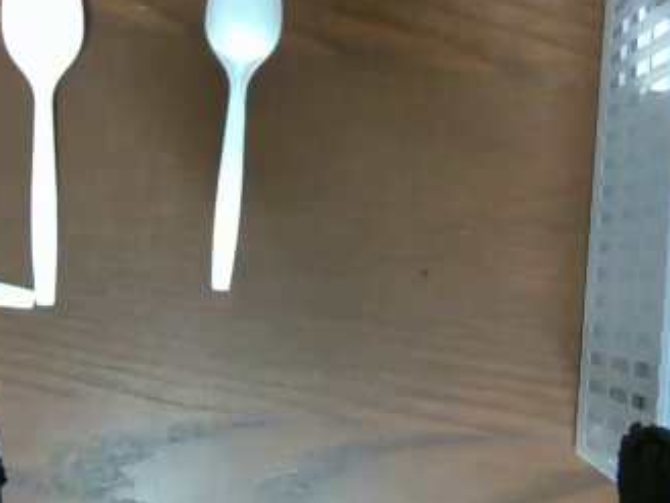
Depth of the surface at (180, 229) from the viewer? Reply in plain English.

It's 31.5 cm away.

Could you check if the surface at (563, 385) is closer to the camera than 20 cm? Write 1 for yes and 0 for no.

0

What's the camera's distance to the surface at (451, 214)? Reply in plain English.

It's roughly 33.4 cm from the lens.

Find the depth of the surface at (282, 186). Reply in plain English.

Somewhere near 32.2 cm.

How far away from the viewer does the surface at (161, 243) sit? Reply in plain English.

Close to 31.3 cm.

